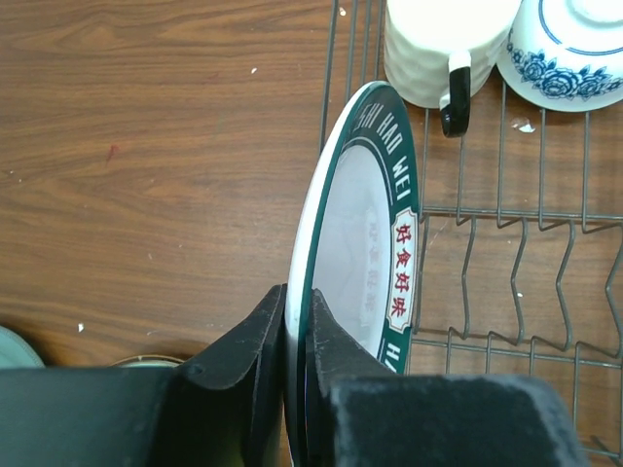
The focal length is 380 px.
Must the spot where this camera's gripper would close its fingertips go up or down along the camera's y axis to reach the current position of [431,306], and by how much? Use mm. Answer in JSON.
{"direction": "down", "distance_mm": 36}

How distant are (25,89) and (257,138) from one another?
1.002 ft

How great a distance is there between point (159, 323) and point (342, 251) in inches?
10.14

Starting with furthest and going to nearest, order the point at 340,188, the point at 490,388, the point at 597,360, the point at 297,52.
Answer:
1. the point at 297,52
2. the point at 597,360
3. the point at 340,188
4. the point at 490,388

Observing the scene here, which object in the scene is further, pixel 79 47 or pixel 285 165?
pixel 79 47

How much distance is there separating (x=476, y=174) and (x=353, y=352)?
0.935ft

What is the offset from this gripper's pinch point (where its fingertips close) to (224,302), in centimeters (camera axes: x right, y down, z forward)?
(-8.2, 3.9, 21.7)

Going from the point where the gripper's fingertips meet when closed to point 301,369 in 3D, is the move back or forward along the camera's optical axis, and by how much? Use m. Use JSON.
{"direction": "back", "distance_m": 0.043}

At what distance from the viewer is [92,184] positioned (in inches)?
16.17

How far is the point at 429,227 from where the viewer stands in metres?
0.33

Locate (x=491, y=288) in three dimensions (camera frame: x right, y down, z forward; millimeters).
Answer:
(145, 43, 316)

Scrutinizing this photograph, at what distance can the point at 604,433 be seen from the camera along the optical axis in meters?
0.29

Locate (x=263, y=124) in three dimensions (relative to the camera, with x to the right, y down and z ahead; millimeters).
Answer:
(-54, -111, 374)

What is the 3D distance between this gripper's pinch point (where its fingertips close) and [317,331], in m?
0.05

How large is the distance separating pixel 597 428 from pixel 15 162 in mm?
633

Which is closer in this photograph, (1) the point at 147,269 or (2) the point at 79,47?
(1) the point at 147,269

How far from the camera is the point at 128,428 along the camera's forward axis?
0.103 ft

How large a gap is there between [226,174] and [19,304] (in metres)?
0.28

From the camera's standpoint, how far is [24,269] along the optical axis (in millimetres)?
420

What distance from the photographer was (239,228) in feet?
1.21

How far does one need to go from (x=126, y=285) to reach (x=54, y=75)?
26.7 cm

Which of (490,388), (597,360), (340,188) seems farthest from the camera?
(597,360)

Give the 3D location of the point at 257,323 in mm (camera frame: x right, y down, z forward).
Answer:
(-17, 24, 106)

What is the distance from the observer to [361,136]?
19.0cm

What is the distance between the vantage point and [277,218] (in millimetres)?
361

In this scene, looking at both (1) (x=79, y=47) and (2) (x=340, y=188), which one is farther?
(1) (x=79, y=47)

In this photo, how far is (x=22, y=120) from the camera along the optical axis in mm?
441
